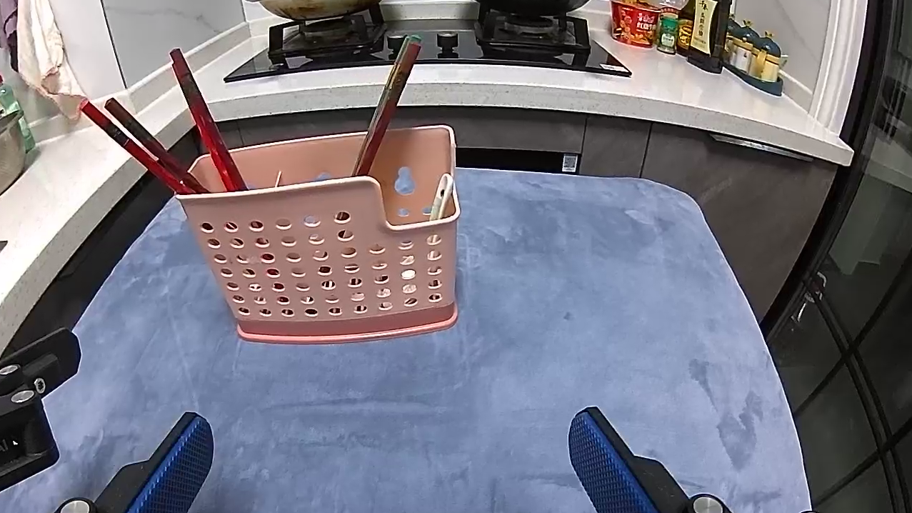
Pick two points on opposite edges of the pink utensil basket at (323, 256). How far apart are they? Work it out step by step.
Actual span ~ 16.1 cm
Edge pixels: (314, 137), (332, 342)
Span in the image = sqrt((332 - 314)**2 + (342 - 137)**2) = 206 px
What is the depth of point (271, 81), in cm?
71.2
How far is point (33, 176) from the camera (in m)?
0.59
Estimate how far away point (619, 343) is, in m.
0.33
